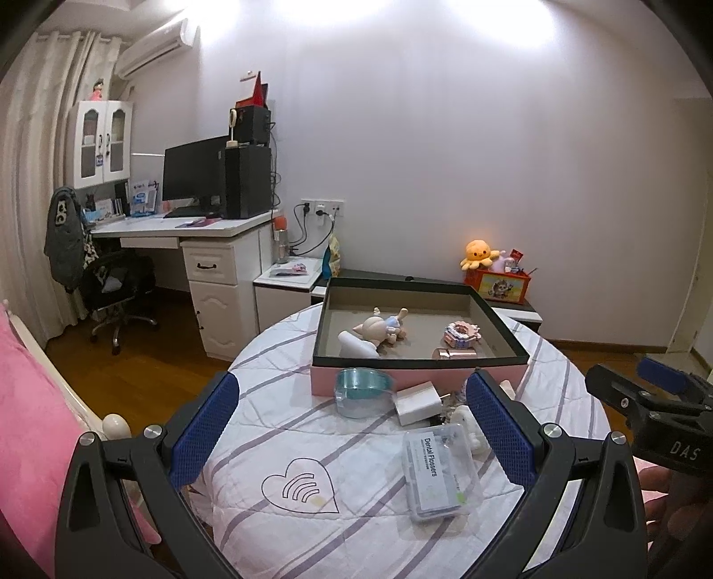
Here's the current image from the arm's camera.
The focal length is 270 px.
depth to the white desk located at column 200, row 232 (centimetres) = 105.9
sensor-to-point column 459, row 483 distance (centimetres) = 18.2
estimated depth of the white charger located at column 416, row 401 (centimetres) = 27.8
point column 390, row 525 distance from viewpoint (centimetres) = 16.3
front-most of point column 460, row 235, the teal tape roll located at column 363, row 392 = teal tape roll located at column 363, row 392
closer one (the office chair located at column 116, row 285, point column 482, row 334) = point column 482, row 334
the white charger located at column 416, row 401 → the teal tape roll located at column 363, row 392 length (centimetres) = 6.1
